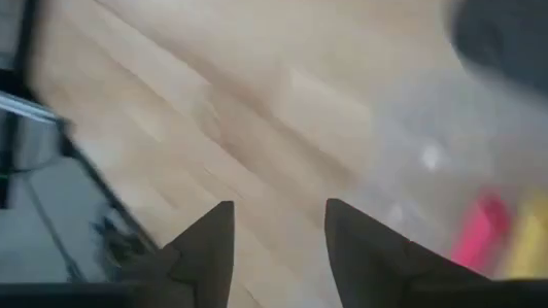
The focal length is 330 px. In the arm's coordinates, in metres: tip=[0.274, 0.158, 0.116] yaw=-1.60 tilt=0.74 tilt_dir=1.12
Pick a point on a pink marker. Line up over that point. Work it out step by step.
Pink marker: at (485, 230)
Going straight down, the gripper lands at: (401, 173)
Gap right in the image ≈ 0.047 m
Gap up in the image ≈ -0.025 m
Image right, in the arm's axes = (cos(yaw), sin(yaw)) = (cos(-1.60), sin(-1.60)) = (-0.029, -1.000)
Image up, in the arm's axes = (-sin(yaw), cos(yaw)) = (1.000, -0.029)
Move = gap right × image right + gap up × image up = 0.047 × (-0.029, -1.000) + (-0.025) × (1.000, -0.029) = (-0.026, -0.046) m
New position = tip + move = (0.274, 0.158) + (-0.026, -0.046) = (0.248, 0.112) m
Length of the move = √((-0.026)² + (-0.046)²) = 0.053 m
Already lined up (within 0.02 m)? 0.053 ≥ 0.02, so no
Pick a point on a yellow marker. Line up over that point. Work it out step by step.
Yellow marker: at (538, 236)
Going straight down, the gripper lands at: (401, 173)
Gap right in the image ≈ 0.068 m
Gap up in the image ≈ -0.024 m
Image right, in the arm's axes = (cos(yaw), sin(yaw)) = (cos(-1.60), sin(-1.60)) = (-0.029, -1.000)
Image up, in the arm's axes = (-sin(yaw), cos(yaw)) = (1.000, -0.029)
Move = gap right × image right + gap up × image up = 0.068 × (-0.029, -1.000) + (-0.024) × (1.000, -0.029) = (-0.026, -0.067) m
New position = tip + move = (0.274, 0.158) + (-0.026, -0.067) = (0.248, 0.091) m
Length of the move = √((-0.026)² + (-0.067)²) = 0.072 m
Already lined up (within 0.02 m)? 0.072 ≥ 0.02, so no
